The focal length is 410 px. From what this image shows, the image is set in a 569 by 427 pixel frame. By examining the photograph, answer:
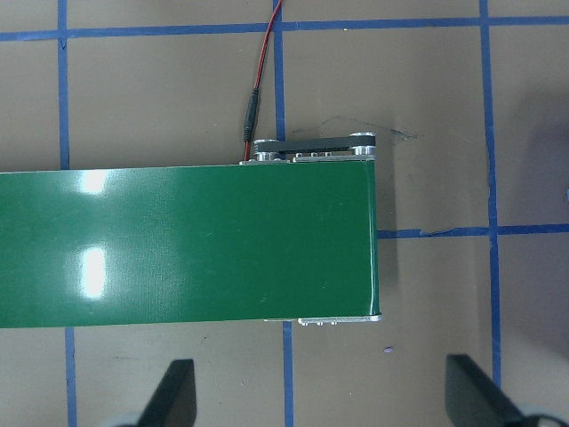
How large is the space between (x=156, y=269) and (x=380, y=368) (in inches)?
10.70

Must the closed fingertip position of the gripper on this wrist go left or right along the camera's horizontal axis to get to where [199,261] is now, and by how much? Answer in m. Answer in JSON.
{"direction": "left", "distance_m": 0.098}

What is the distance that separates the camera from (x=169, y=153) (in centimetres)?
46.3

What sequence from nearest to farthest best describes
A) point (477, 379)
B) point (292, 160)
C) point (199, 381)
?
point (477, 379) < point (292, 160) < point (199, 381)

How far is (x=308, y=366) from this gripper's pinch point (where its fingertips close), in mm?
328

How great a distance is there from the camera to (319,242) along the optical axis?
39.9 centimetres

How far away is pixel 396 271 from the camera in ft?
1.537

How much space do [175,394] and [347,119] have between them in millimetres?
394

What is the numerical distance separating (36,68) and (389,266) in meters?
0.458

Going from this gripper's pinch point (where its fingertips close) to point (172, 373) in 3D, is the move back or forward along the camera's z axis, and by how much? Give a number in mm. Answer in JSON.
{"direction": "back", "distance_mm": 28}

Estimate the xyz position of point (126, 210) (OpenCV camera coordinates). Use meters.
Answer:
(-0.158, 0.000, 0.397)

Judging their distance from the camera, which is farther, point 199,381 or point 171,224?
point 199,381

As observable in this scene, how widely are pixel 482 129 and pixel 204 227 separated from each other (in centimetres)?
33.1

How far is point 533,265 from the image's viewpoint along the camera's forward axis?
472 millimetres

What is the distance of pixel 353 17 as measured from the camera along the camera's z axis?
467 mm

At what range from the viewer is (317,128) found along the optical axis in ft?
1.531

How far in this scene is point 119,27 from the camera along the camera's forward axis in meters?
0.463

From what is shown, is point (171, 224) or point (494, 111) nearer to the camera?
point (171, 224)

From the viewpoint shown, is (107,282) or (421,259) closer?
(107,282)

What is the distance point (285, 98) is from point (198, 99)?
0.098 m

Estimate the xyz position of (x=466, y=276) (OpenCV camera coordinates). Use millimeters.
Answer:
(202, 75, 470)

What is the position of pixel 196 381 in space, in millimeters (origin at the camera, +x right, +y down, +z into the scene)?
(-105, 193, 464)

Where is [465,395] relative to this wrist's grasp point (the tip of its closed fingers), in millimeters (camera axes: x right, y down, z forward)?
(45, -2, -30)

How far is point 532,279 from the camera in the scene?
472 millimetres

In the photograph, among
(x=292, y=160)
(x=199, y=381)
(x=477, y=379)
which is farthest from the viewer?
(x=199, y=381)

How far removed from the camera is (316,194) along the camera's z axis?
1.309ft

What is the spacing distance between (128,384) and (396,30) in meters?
0.504
